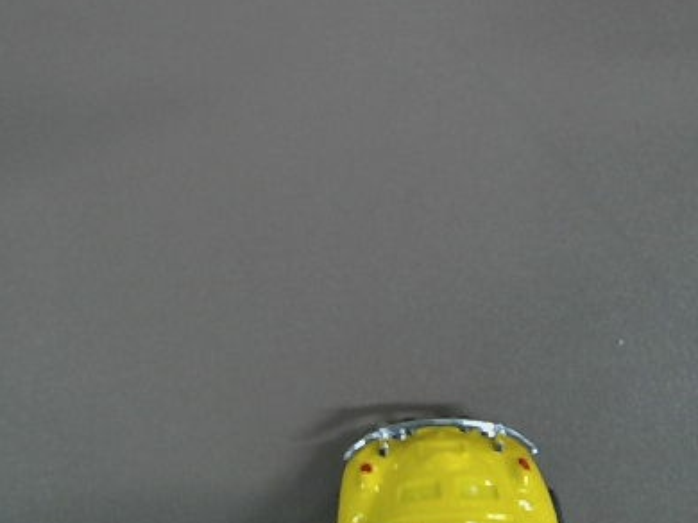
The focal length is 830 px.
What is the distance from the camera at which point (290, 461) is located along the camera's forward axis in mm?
192

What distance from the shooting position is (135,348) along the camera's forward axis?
193 millimetres

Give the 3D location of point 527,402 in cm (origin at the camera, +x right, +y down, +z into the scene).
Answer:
(4.1, 3.2, 19.1)

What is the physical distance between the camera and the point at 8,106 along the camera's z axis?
19.6 centimetres

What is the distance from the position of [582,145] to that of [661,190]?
2.1 centimetres

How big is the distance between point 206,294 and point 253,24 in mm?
65

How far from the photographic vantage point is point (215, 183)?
0.194 metres

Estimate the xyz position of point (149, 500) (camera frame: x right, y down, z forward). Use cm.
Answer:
(-4.7, 5.6, 19.2)

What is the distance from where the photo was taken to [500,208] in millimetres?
193

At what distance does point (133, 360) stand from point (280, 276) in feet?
0.131

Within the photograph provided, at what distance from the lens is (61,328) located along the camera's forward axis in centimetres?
19.4

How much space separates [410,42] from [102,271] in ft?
0.297

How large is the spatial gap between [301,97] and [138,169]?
0.138 feet

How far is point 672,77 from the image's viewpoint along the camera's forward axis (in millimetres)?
194

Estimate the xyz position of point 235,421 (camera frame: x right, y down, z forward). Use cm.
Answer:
(-2.7, 3.8, 19.2)

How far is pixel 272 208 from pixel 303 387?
1.68 inches

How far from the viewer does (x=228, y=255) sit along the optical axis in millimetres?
194

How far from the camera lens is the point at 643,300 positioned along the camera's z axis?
0.192 m
